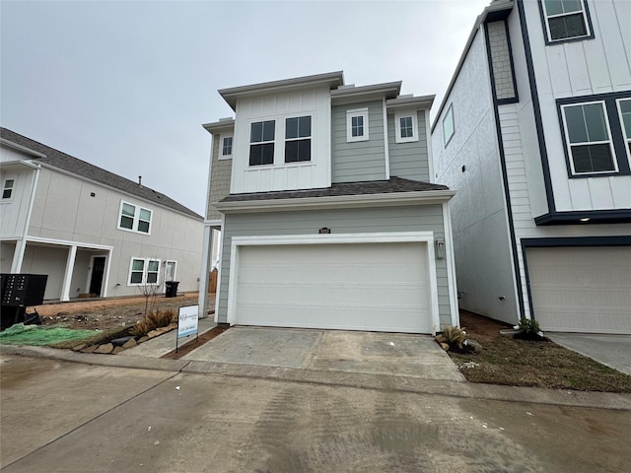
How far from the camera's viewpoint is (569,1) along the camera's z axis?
6758mm

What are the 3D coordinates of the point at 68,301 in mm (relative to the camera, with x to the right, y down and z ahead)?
(-11084, 2898, 11805)

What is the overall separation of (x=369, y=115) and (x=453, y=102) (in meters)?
4.79

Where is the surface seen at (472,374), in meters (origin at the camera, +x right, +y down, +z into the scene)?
(2.35, 2.07, 3.93)

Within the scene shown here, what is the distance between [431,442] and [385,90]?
326 inches

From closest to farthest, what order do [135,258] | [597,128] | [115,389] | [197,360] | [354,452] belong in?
1. [354,452]
2. [115,389]
3. [197,360]
4. [597,128]
5. [135,258]

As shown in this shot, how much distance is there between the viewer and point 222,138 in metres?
9.36

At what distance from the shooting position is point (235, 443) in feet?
7.98

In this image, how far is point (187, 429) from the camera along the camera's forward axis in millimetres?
2670

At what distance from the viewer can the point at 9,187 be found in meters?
11.2

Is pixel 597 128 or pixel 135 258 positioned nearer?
pixel 597 128

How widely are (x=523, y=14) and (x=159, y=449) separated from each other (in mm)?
11286

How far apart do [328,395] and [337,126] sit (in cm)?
735

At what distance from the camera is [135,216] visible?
15008 millimetres

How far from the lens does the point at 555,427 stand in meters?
2.71

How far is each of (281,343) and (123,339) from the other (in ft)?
10.9

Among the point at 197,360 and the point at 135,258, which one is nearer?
the point at 197,360

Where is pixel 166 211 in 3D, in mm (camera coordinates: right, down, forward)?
(-9627, -1620, 16953)

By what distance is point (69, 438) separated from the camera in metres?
2.55

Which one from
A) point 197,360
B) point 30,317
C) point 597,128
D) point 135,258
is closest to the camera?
point 197,360

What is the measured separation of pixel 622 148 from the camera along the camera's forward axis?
585cm

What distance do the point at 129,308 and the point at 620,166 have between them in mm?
15351
